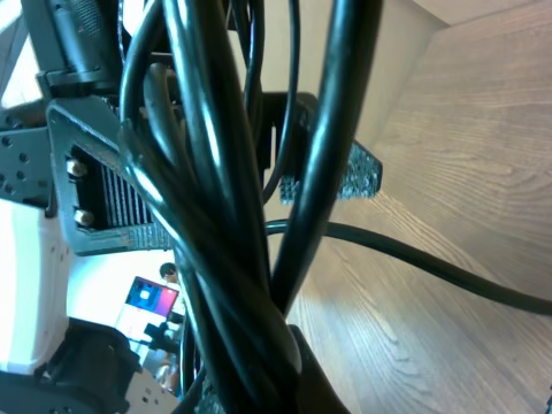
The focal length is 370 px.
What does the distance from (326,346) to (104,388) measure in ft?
1.58

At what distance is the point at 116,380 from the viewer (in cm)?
37.4

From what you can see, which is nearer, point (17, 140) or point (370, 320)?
point (17, 140)

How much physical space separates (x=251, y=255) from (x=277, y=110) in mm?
149

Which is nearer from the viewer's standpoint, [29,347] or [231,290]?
[231,290]

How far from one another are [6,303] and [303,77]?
0.75 meters

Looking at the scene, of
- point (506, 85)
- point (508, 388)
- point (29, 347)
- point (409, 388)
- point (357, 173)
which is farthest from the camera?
point (506, 85)

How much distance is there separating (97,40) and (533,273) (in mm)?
448

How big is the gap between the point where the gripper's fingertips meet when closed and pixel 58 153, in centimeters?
11.3

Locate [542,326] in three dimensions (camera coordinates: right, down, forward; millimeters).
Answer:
(259, 116, 362)

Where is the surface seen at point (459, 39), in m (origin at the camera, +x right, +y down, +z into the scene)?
(0.368, -0.336, 0.744)

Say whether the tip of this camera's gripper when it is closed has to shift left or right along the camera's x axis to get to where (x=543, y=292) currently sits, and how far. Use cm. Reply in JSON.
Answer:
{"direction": "right", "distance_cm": 26.9}

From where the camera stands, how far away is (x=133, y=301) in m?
2.78

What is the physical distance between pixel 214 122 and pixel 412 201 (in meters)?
0.65

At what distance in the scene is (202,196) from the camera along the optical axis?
75mm

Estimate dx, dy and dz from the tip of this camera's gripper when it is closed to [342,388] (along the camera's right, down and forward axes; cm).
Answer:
(11.3, 27.4, 54.0)

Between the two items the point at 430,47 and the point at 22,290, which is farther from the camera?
the point at 430,47

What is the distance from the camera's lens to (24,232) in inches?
10.73

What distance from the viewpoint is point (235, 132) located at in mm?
71

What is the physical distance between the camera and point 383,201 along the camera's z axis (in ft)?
2.52

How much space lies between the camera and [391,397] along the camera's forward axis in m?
0.52

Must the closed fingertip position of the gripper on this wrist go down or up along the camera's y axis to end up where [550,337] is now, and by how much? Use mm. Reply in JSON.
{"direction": "down", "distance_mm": 88}

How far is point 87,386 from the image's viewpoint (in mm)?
343

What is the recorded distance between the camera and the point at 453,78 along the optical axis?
0.70 meters

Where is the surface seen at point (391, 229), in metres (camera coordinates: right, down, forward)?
(0.214, 0.041, 0.694)

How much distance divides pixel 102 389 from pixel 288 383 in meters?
0.36

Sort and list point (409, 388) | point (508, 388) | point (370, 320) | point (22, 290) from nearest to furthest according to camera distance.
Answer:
point (22, 290) → point (508, 388) → point (409, 388) → point (370, 320)
